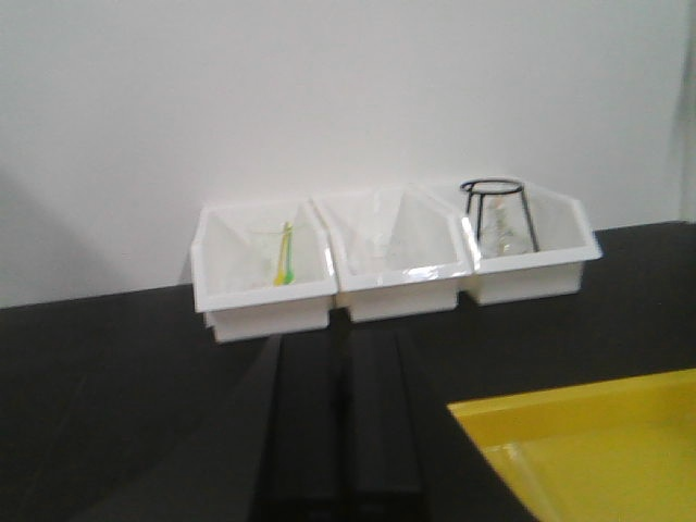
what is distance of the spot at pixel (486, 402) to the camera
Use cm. 42.1
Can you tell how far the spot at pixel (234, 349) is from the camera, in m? 0.592
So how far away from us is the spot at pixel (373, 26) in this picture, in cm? 74.1
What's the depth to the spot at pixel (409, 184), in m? 0.816
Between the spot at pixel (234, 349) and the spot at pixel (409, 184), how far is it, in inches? 14.9
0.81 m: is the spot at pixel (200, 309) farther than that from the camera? no
